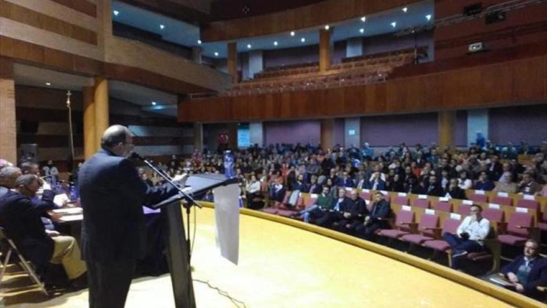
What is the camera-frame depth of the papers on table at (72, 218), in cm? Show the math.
Edge pixels: (59, 219), (82, 217)
Physical size across the line of sight ≈ 16.0 cm
Size in pixels = √((82 - 59)² + (219 - 217)²) = 23 px
Focal length ≈ 410 px
Distance = focal length × physical size / size in pixels = 410 × 16.0 / 23 = 285.2 cm
